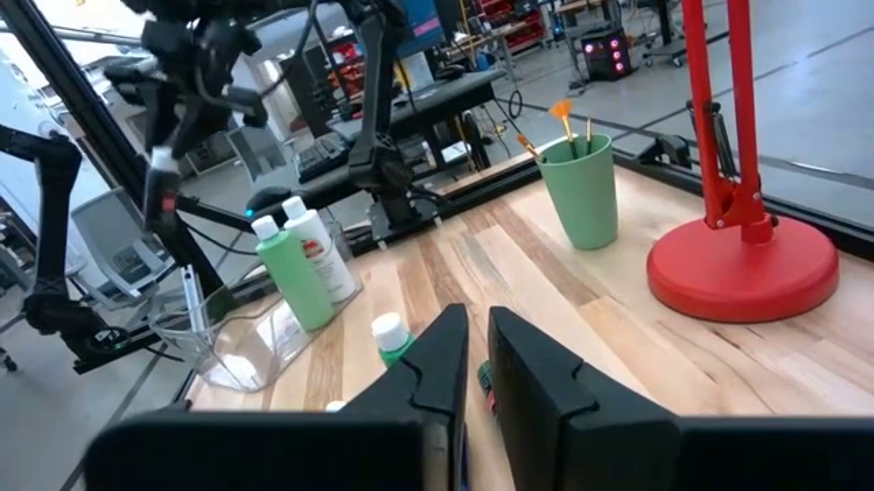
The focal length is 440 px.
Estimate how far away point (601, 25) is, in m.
4.518
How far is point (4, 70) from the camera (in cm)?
303.0
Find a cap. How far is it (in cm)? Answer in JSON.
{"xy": [389, 329], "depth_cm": 37.6}
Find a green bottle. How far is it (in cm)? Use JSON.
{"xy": [280, 251], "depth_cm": 56.9}
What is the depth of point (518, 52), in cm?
577.2
